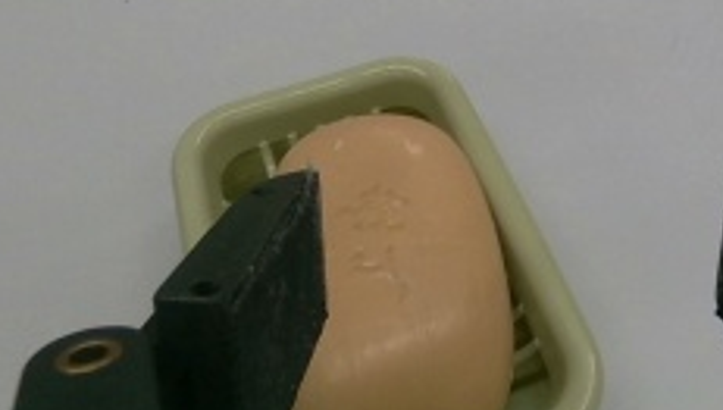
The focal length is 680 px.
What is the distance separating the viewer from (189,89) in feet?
0.829

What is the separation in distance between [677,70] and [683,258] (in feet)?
0.249

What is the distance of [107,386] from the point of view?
2.58 inches

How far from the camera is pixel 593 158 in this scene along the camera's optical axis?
0.703ft

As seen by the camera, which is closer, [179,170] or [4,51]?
[179,170]

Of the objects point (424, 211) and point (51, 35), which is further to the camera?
point (51, 35)

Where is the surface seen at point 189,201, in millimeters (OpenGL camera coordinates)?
(-45, 1, -188)

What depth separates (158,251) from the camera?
21.8 centimetres

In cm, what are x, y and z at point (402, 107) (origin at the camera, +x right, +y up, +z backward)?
(1.3, 3.0, -21.0)

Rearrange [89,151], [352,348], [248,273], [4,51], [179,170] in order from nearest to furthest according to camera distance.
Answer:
[248,273]
[352,348]
[179,170]
[89,151]
[4,51]

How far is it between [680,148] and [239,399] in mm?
187

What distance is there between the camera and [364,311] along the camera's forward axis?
15.2cm

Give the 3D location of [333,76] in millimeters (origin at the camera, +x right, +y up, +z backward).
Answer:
(-8, 38, -205)

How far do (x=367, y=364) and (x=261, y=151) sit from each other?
0.083m

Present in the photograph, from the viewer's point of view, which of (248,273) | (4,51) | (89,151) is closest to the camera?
(248,273)

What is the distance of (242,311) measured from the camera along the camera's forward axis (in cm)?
7.2

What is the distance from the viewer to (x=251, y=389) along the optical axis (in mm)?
74

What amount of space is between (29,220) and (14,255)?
0.041 ft

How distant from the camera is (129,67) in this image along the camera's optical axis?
0.263 m

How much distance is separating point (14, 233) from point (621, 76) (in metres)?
0.208

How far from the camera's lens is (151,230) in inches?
8.77
